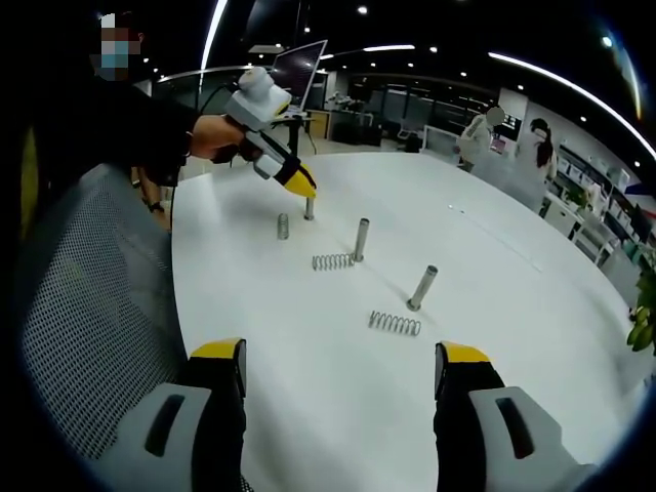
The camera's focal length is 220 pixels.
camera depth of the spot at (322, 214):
14.7in.
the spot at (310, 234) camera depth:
12.8in.
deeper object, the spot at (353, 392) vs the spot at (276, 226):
The spot at (276, 226).
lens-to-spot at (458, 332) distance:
8.1in.
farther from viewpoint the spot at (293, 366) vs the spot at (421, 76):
The spot at (421, 76).
